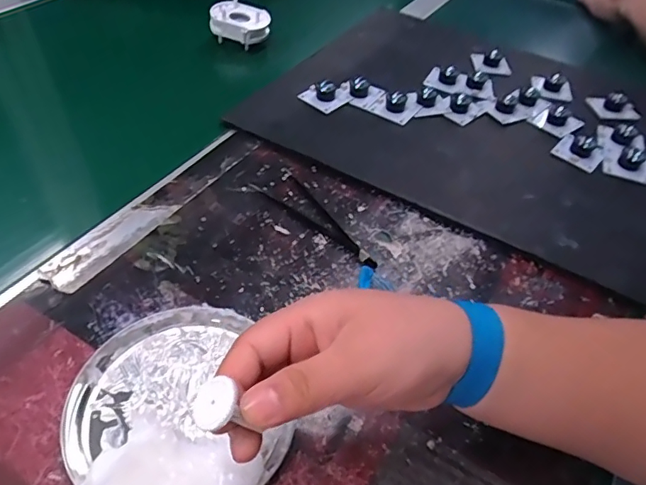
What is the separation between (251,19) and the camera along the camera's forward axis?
2.006 ft

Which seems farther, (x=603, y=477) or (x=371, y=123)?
(x=371, y=123)

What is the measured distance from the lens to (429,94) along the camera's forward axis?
53.5cm

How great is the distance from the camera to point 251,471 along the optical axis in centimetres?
26.9

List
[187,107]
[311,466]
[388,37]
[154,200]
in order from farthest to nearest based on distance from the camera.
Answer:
[187,107] → [388,37] → [154,200] → [311,466]

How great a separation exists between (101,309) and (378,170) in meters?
0.255

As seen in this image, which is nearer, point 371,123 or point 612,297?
point 612,297

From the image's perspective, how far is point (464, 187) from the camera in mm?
443

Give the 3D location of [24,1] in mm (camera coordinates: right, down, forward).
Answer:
(-417, -337, 703)

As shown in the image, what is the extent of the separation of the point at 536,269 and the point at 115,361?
31.2cm

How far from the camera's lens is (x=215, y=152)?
0.472 m

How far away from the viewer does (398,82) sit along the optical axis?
0.617 m

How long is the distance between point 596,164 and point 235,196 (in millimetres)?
346

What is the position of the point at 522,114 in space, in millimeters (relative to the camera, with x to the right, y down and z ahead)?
(216, -139, 550)

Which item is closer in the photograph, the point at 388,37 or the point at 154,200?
the point at 154,200

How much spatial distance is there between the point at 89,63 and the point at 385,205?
2.012ft

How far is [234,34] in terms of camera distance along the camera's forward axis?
0.598m

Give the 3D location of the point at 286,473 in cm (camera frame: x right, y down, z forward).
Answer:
(-2.0, 12.8, 28.3)

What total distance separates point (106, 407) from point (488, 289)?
0.272m

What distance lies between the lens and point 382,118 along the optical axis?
20.61 inches

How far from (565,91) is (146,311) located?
50.5cm

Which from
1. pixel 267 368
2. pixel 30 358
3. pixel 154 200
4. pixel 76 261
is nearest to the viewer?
pixel 267 368

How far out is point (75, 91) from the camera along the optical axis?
0.818m
